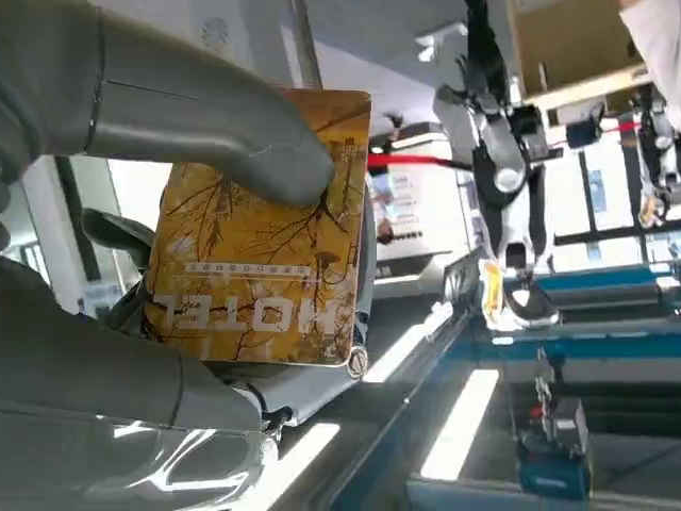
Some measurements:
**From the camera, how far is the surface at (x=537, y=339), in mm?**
The camera is 4522 mm from the surface at (x=537, y=339).

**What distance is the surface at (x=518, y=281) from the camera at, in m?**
Somewhere near 1.95 m.

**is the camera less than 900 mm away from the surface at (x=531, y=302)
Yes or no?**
no

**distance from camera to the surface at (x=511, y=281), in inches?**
The surface at (x=511, y=281) sits about 77 in away.

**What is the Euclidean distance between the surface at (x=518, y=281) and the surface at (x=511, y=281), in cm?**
It comes to 3 cm.

